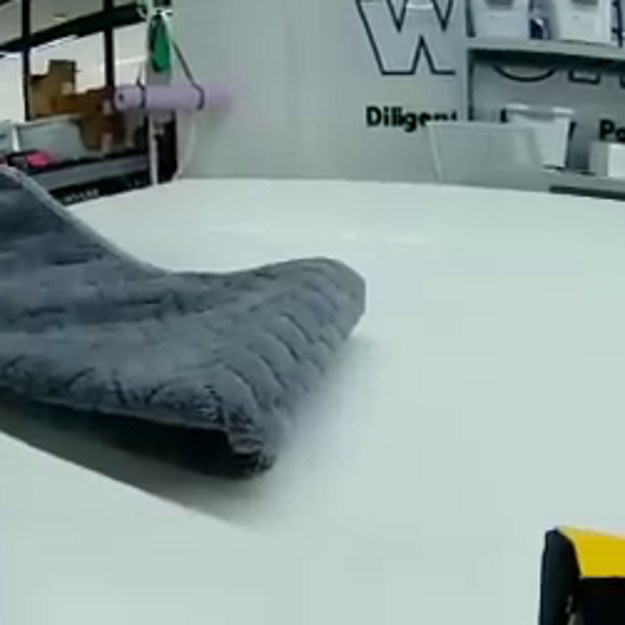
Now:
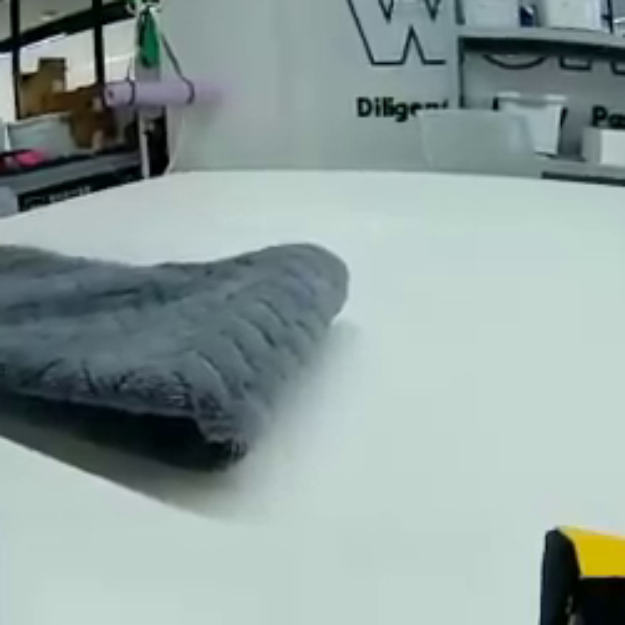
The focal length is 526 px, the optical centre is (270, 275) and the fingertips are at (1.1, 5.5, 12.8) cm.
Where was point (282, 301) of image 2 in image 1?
[304, 315]
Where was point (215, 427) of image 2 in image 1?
[244, 439]
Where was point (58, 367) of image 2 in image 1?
[88, 377]
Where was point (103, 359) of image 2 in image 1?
[133, 370]
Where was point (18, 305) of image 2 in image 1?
[39, 309]
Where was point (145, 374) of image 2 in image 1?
[176, 387]
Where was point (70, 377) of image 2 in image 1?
[100, 387]
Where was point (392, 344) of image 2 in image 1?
[409, 356]
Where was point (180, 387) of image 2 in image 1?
[212, 400]
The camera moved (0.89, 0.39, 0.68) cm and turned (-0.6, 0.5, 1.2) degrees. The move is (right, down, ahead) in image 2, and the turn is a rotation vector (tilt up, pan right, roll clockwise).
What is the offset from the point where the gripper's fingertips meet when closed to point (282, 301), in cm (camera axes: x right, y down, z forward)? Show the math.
Same point in image 1: (304, 315)
Lens distortion: small
Corrected for the turn = (304, 315) rotated by (0.6, -0.5, -1.2) degrees = (300, 309)
Shift in x = 300 - 282 = 18 px
Pixels from centre = 300 - 270 = 30 px
Depth = (focal length × move right - pixels from centre × move ahead) / shift = (526 × 0.89 - 30 × 0.68) / 18 = (468.14 - 20.4) / 18 = 447.74 / 18 = 24.9 cm
Right of the camera = (x - centre x) × depth / focal length = (282 - 270) × 24.9 / 526 = 0.6 cm
Down from the camera = (y - centre y) × depth / focal length = (301 - 275) × 24.9 / 526 = 1.2 cm
From the fingertips = (right, down, depth) - fingertips = (0.6, 1.2, 24.9) - (1.1, 5.5, 12.8) = (-0.5, -4.3, 12.1) cm
Between the fingers? no
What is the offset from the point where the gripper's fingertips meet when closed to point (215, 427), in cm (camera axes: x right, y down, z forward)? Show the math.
Same point in image 1: (244, 439)
Lens distortion: small
Corrected for the turn = (244, 439) rotated by (0.6, -0.5, -1.2) degrees = (243, 434)
Shift in x = 243 - 215 = 28 px
Pixels from centre = 243 - 270 = -27 px
Depth = (focal length × move right - pixels from centre × move ahead) / shift = (526 × 0.89 - (-27) × 0.68) / 28 = (468.14 - (-18.36)) / 28 = 486.5 / 28 = 17.4 cm
Right of the camera ≈ -1.9 cm
Down from the camera ≈ 5.2 cm
From the fingertips = (right, down, depth) - fingertips = (-1.9, 5.2, 17.4) - (1.1, 5.5, 12.8) = (-3.0, -0.3, 4.6) cm
Between the fingers? no
